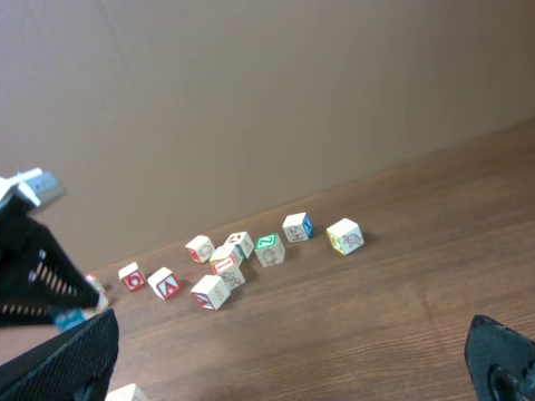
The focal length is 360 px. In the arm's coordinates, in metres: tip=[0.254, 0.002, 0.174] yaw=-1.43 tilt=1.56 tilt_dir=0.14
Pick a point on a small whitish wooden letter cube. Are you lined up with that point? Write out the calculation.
Small whitish wooden letter cube: at (210, 291)
Spot straight below the gripper: below the image
Gap right in the image ~ -0.169 m
Gap up in the image ~ 0.277 m
Image right, in the arm's axes = (cos(yaw), sin(yaw)) = (cos(-1.43), sin(-1.43)) = (0.140, -0.990)
Image up, in the arm's axes = (-sin(yaw), cos(yaw)) = (0.990, 0.140)
Move = gap right * image right + gap up * image up = -0.169 * (0.140, -0.990) + 0.277 * (0.990, 0.140) = (0.251, 0.206) m
Target = tip + move = (0.254, 0.002) + (0.251, 0.206) = (0.505, 0.208) m
Length of the move = sqrt(0.251**2 + 0.206**2) = 0.325 m
Lined up (within 0.02 m)? 0.325 >= 0.02, so no
